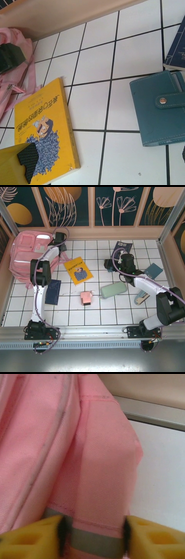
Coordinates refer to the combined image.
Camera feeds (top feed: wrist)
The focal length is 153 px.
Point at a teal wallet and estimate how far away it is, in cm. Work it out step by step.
Position in the image: (168, 111)
Edge pixels: (158, 72), (173, 143)
Apparent size = √((173 - 158)² + (143 - 72)²) = 73 px
Real size ≈ 10.8 cm
Distance = focal length · real size / apparent size = 153 · 10.8 / 73 = 22.6 cm
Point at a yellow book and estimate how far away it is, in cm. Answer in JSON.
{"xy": [45, 131], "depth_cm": 30.8}
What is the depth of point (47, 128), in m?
0.31
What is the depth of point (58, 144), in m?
0.28
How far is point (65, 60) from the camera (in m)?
0.40
